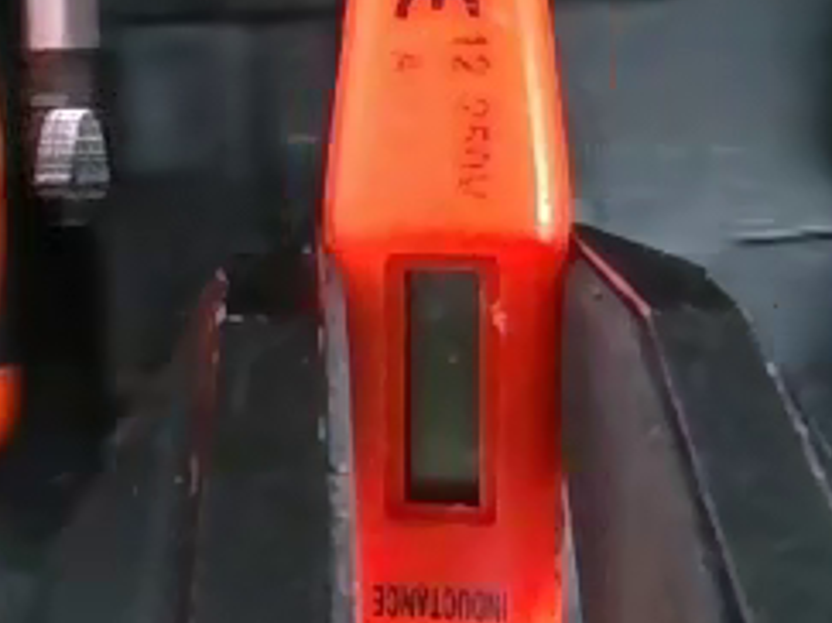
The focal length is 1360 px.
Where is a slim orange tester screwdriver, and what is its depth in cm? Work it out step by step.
Pixel: (446, 217)
Edges: (330, 167), (566, 167)
Size in pixels = 566 − 330 = 236 px
Real size ≈ 1.6 cm
Distance = focal length × real size / size in pixels = 1360 × 1.6 / 236 = 9.2 cm
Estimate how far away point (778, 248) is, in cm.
13.7
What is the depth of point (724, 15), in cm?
13.7
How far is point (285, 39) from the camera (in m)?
0.126
